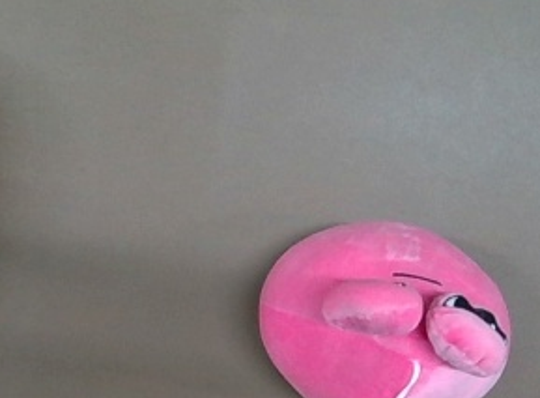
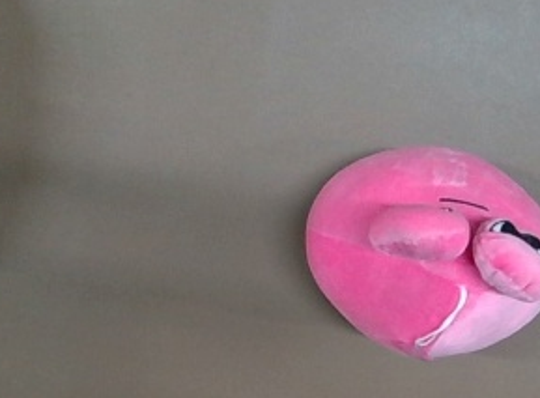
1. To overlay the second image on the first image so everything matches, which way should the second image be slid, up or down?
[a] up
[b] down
b
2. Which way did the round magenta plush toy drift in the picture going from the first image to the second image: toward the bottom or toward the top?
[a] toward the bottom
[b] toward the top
b
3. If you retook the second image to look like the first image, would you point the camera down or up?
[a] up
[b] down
a
